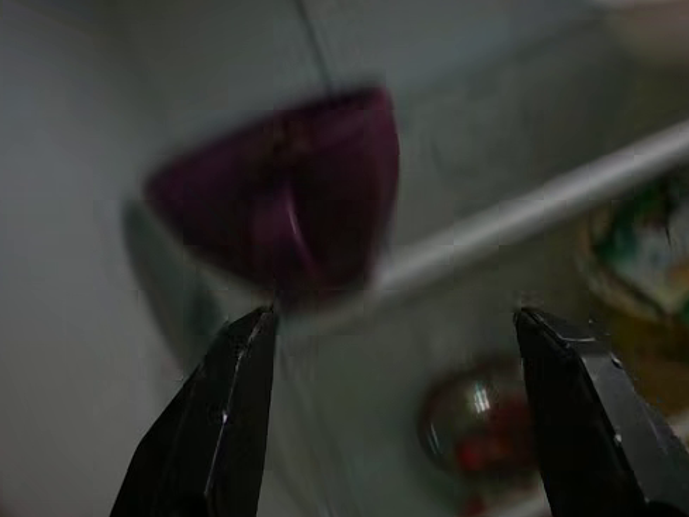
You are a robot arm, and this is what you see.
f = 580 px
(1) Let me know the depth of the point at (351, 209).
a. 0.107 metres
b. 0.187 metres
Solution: b.
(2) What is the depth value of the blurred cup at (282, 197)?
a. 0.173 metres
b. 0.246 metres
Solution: a.
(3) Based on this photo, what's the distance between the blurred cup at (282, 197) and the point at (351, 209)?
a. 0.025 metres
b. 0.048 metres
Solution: a.
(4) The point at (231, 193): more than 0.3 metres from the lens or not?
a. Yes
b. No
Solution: b.
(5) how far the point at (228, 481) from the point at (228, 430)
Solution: 0.007 metres.
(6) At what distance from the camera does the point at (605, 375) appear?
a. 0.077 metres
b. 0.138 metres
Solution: a.
